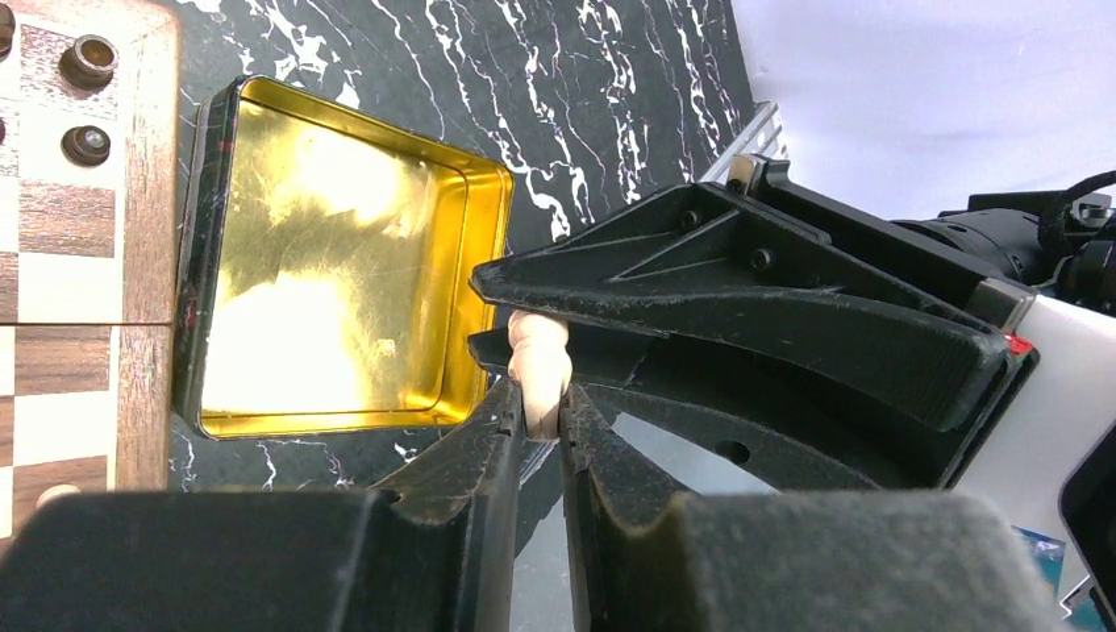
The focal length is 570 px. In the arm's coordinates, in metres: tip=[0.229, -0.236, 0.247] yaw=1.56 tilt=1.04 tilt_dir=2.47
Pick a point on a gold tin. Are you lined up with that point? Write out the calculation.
Gold tin: pixel (346, 213)
Spot straight below the gripper: (235, 317)
Gap right in the image: about 0.065 m
Gap up in the image: about 0.058 m
Image right, in the arm's axes = (cos(yaw), sin(yaw)) = (cos(1.56), sin(1.56)) = (0.011, 1.000)
Image up, in the arm's axes = (-sin(yaw), cos(yaw)) = (-1.000, 0.011)
Move = gap right * image right + gap up * image up = 0.065 * (0.011, 1.000) + 0.058 * (-1.000, 0.011) = (-0.057, 0.066) m
Goal = tip + move = (0.229, -0.236) + (-0.057, 0.066) = (0.172, -0.170) m
Distance to move = sqrt((-0.057)^2 + 0.066^2) = 0.087 m
Lined up (within 0.02 m)? 0.087 >= 0.02, so no
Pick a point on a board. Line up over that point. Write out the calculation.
Board: pixel (87, 216)
Spot straight below the gripper: (235, 317)
Gap right in the image: about -0.063 m
Gap up in the image: about 0.050 m
Image right, in the arm's axes = (cos(yaw), sin(yaw)) = (cos(1.56), sin(1.56)) = (0.011, 1.000)
Image up, in the arm's axes = (-sin(yaw), cos(yaw)) = (-1.000, 0.011)
Move = gap right * image right + gap up * image up = -0.063 * (0.011, 1.000) + 0.050 * (-1.000, 0.011) = (-0.051, -0.062) m
Goal = tip + move = (0.229, -0.236) + (-0.051, -0.062) = (0.178, -0.298) m
Distance to move = sqrt((-0.051)^2 + (-0.062)^2) = 0.080 m
Lined up to begin with (within 0.02 m)? 0.080 >= 0.02, so no
